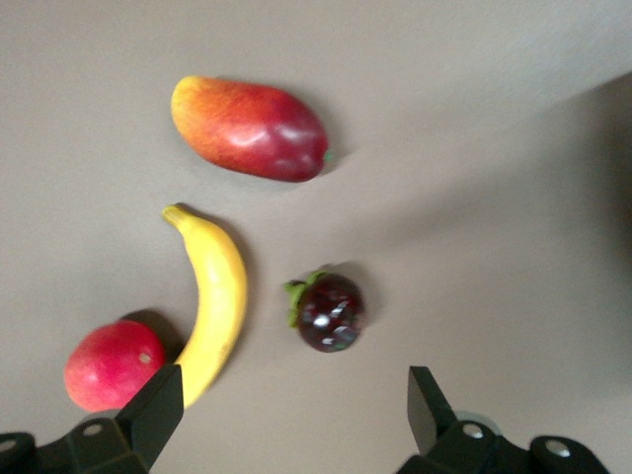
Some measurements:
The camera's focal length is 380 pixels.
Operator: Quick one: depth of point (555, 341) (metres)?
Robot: 0.322 metres
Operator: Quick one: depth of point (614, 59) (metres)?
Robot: 0.269 metres
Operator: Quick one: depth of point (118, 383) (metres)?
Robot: 0.311 metres
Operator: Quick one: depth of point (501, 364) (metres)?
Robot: 0.333 metres
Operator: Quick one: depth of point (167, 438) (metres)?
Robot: 0.137 metres
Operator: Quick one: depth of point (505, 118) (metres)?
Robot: 0.286 metres
